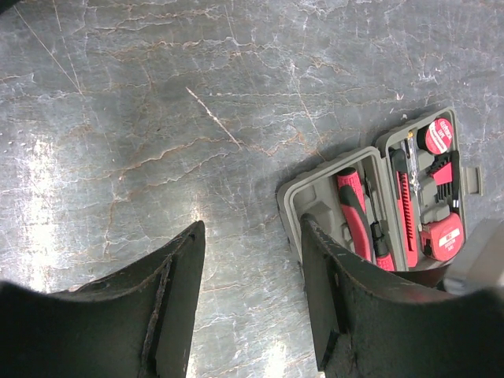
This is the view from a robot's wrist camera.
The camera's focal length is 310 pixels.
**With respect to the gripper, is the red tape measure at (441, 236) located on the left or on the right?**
right

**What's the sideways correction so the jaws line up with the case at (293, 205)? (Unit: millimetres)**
36 millimetres to the right

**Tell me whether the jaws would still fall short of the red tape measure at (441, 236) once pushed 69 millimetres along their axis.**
yes

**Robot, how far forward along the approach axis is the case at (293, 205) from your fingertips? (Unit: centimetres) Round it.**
9 centimetres

